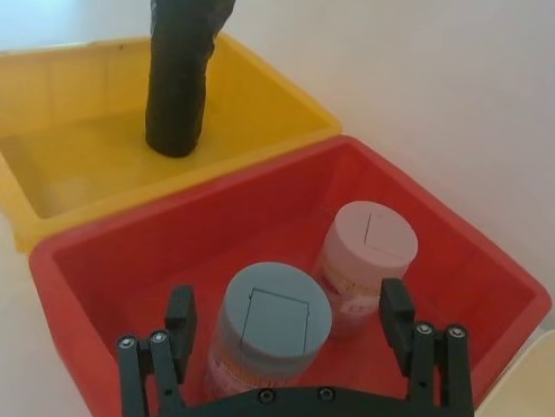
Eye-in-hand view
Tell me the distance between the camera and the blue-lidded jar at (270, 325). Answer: Close to 0.186 m.
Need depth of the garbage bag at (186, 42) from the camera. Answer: The garbage bag at (186, 42) sits about 0.302 m away.
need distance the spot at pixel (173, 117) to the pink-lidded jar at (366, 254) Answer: Just about 0.195 m.
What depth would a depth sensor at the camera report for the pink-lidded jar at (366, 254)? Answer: Close to 0.235 m.
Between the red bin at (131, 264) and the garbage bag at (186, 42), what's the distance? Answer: Close to 0.157 m.
